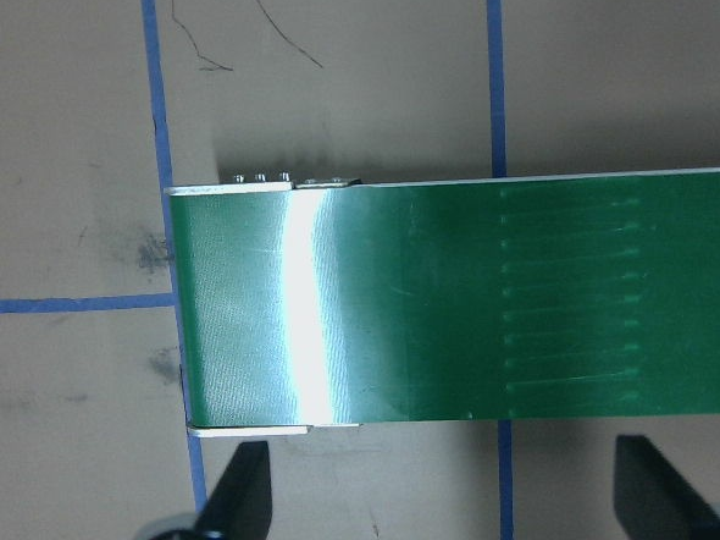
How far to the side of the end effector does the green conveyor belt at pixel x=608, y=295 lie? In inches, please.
About 4.7 in to the right, I think.
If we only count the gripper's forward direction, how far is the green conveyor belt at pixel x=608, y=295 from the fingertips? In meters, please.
Roughly 0.187 m ahead of the tips.
